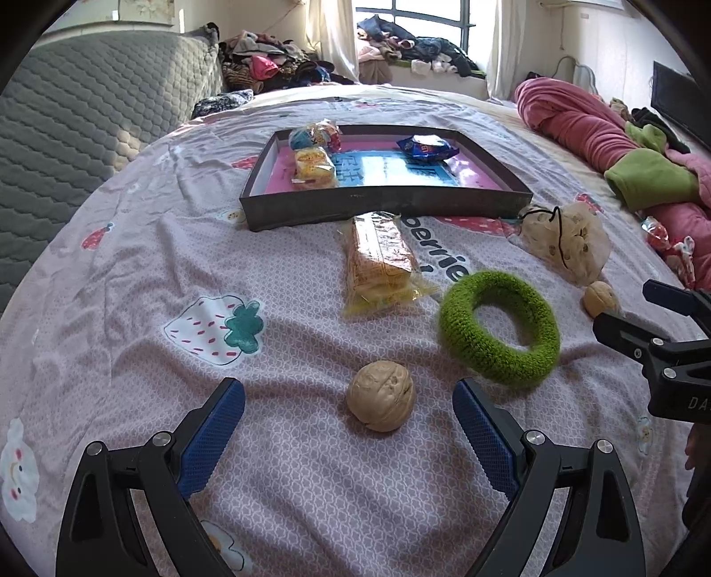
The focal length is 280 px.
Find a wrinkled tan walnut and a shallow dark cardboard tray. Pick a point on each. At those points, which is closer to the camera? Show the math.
Wrinkled tan walnut: at (380, 401), depth ≈ 11.1 cm
Shallow dark cardboard tray: at (386, 206), depth ≈ 23.8 cm
Comparison: 11.1 < 23.8
Answer: wrinkled tan walnut
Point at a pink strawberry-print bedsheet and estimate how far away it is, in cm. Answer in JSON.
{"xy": [133, 275], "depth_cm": 19.0}
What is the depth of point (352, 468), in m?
0.102
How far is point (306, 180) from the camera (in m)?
0.259
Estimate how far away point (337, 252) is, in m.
0.209
